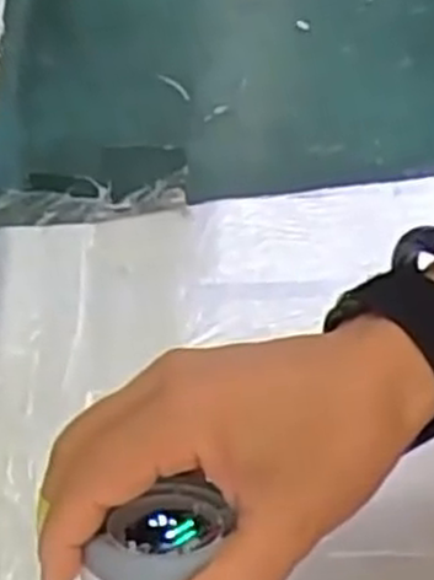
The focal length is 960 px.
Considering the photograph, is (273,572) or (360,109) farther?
(360,109)

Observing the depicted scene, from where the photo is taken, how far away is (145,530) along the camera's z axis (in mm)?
315

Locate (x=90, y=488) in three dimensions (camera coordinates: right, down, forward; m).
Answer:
(-0.039, 0.061, 0.290)

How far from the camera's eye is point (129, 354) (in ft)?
1.752

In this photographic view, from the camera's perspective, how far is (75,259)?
56.6 centimetres

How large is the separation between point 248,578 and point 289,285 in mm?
283

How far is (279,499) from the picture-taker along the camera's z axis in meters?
0.287

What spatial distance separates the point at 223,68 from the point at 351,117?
9.3cm

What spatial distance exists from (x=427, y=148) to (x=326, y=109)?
6.9 cm

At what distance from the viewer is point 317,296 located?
1.798 ft

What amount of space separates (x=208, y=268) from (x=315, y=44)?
20.1cm

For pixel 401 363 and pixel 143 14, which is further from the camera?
pixel 143 14

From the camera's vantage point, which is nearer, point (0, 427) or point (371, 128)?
point (0, 427)

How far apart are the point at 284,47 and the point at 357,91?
0.201ft

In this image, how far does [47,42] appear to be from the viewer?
65.7 cm

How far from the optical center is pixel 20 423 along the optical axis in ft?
1.667

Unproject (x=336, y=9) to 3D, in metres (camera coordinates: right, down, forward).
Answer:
(0.081, -0.192, 0.683)

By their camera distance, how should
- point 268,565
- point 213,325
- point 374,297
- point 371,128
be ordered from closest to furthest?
point 268,565 → point 374,297 → point 213,325 → point 371,128

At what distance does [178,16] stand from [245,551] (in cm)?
48.7

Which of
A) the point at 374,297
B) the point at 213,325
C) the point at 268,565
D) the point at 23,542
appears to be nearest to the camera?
the point at 268,565

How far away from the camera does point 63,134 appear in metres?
0.620

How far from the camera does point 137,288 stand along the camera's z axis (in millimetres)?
552

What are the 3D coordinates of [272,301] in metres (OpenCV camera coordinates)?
(0.031, 0.007, 0.550)
